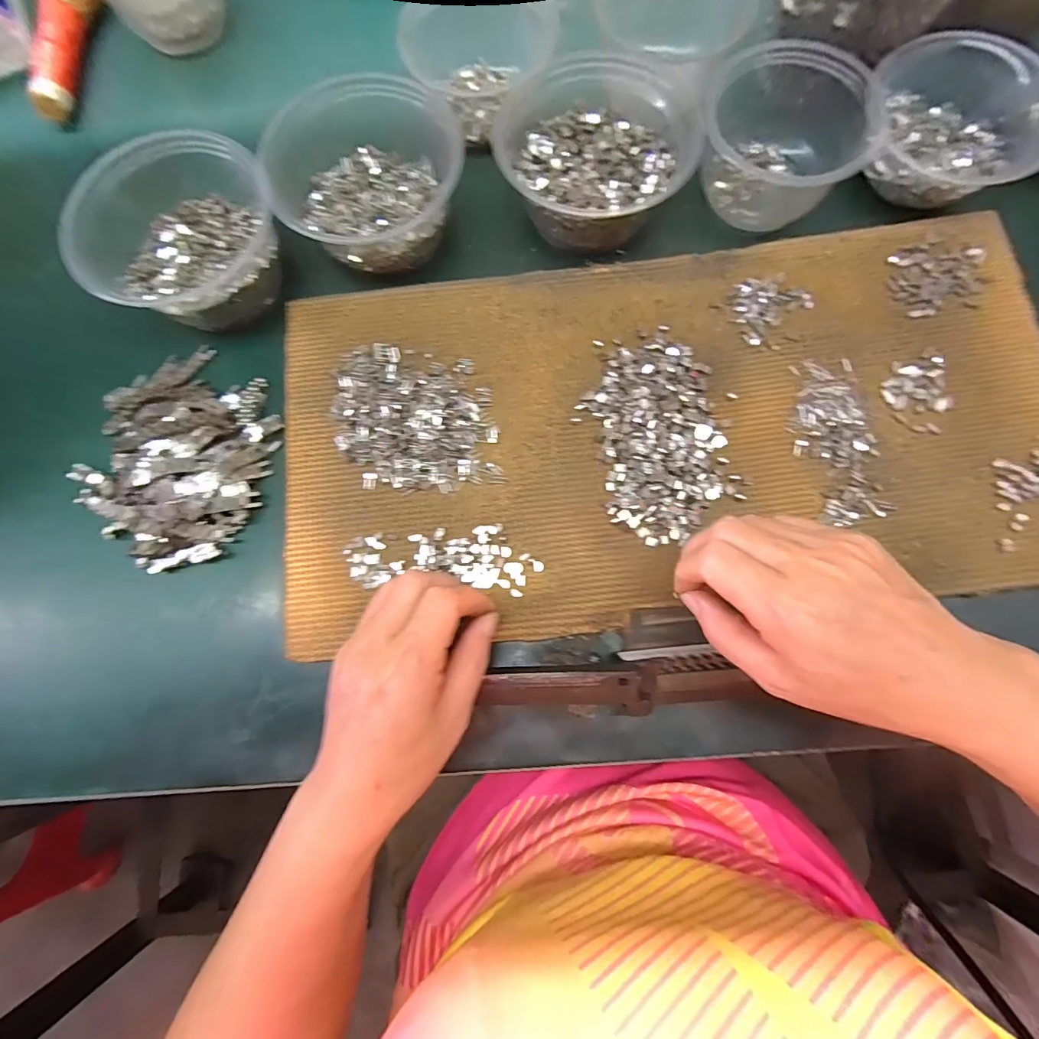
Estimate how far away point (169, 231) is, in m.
0.289
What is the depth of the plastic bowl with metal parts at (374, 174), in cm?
32.6
